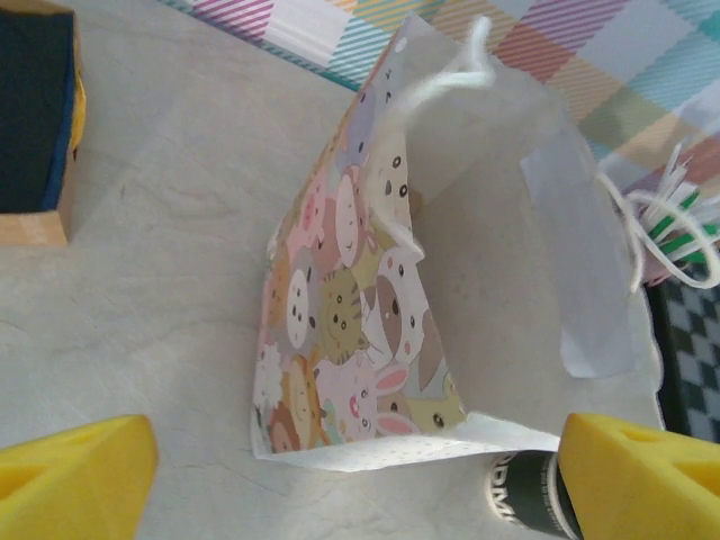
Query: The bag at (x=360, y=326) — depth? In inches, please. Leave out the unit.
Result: 8.2
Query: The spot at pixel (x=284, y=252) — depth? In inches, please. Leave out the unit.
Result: 13.7
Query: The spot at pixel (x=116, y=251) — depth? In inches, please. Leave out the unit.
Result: 14.9
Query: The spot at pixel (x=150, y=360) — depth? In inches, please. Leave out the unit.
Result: 14.1
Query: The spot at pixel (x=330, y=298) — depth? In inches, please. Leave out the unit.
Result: 9.7
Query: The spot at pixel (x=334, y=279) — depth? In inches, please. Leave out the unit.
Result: 9.6
